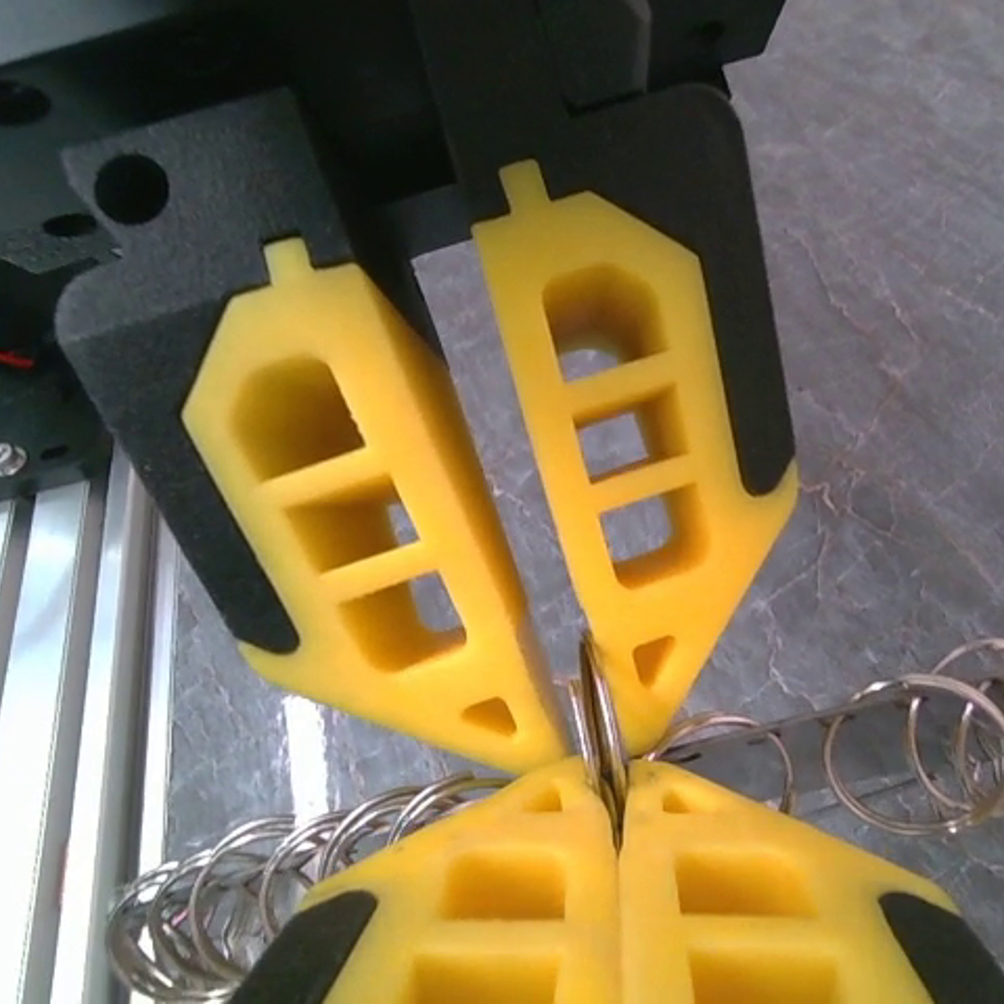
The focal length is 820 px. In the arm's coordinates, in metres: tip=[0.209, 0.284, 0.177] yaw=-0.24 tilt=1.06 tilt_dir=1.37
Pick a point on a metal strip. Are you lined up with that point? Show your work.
Metal strip: pixel (11, 921)
Going straight down, the gripper lands at: (668, 954)
Gap right in the picture ≈ -0.198 m
Gap up in the picture ≈ 0.011 m
Picture right, in the arm's axes = (cos(yaw), sin(yaw)) = (cos(-0.24), sin(-0.24)) = (0.971, -0.238)
Picture up, in the arm's axes = (-sin(yaw), cos(yaw)) = (0.238, 0.971)
Move = gap right · picture right + gap up · picture up = -0.198 · (0.971, -0.238) + 0.011 · (0.238, 0.971) = (-0.190, 0.058) m
New position = tip + move = (0.209, 0.284) + (-0.190, 0.058) = (0.019, 0.342) m
Distance to move = √((-0.190)² + 0.058²) = 0.199 m
Lined up (within 0.02 m)? 0.199 ≥ 0.02, so no
